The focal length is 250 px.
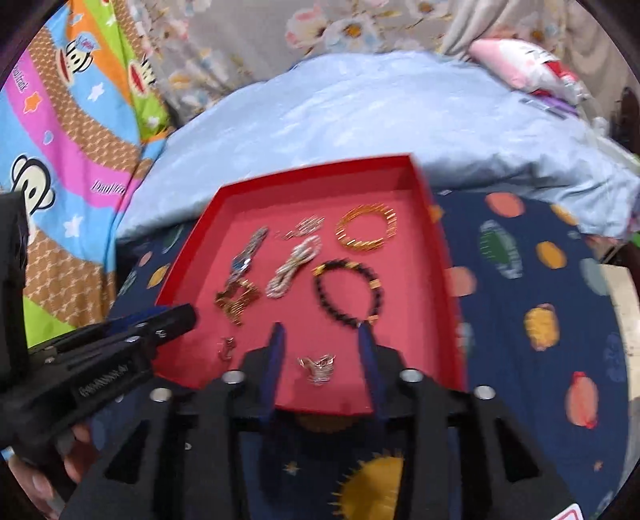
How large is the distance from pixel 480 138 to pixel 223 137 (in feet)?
1.667

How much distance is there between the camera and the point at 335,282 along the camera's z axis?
0.706ft

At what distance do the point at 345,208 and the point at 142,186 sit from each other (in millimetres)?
508

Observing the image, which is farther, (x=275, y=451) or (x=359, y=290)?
(x=359, y=290)

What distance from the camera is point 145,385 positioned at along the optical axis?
0.194 meters

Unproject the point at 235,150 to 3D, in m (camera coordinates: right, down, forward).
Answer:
(-0.157, -0.215, 0.393)

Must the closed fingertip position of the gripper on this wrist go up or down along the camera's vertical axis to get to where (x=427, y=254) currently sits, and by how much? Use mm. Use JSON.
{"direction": "up", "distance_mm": 49}

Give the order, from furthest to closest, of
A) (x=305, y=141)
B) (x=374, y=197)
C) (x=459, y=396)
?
(x=305, y=141) > (x=374, y=197) > (x=459, y=396)

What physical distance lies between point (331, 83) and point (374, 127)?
1.388 ft

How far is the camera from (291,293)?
0.221m

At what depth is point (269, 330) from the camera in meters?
0.203

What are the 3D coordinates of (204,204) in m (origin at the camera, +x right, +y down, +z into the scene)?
(-0.168, -0.093, 0.319)

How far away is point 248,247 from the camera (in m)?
0.264

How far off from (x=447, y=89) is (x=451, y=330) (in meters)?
0.603

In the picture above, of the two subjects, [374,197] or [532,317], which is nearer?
[532,317]

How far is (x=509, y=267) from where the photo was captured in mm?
177

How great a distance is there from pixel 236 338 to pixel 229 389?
0.145 m

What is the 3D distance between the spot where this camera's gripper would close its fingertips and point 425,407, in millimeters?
74

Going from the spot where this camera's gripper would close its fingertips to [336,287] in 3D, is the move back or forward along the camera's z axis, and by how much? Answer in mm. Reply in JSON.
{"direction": "forward", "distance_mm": 83}

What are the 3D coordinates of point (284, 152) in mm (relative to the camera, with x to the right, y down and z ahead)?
(-54, -169, 330)

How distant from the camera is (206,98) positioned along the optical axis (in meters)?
0.829

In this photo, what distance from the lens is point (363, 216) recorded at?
10.08 inches

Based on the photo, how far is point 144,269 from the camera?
0.327 m

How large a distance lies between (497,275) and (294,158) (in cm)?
28.0

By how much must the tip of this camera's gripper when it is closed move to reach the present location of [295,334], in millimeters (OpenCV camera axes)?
(-22, 16, 66)

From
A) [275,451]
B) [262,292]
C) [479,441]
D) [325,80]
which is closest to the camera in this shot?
[479,441]
